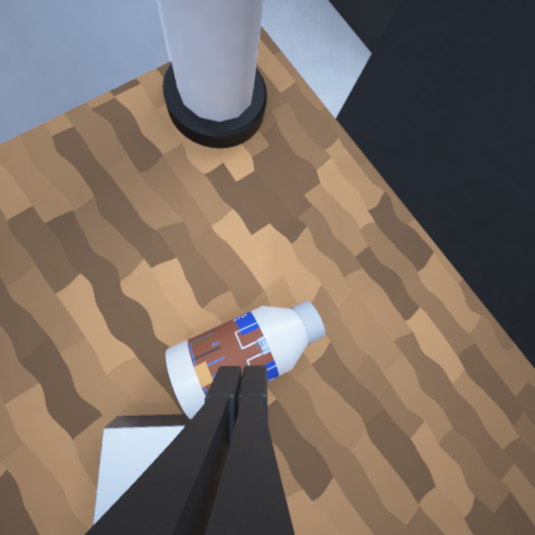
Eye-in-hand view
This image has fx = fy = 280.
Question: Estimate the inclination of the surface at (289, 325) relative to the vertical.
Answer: ~56°.

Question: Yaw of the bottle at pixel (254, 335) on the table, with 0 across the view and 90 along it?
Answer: ~24°.

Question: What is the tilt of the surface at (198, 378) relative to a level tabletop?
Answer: ~3°.

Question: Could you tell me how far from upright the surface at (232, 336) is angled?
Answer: ~52°.

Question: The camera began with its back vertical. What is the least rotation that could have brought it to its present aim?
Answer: ~77°.

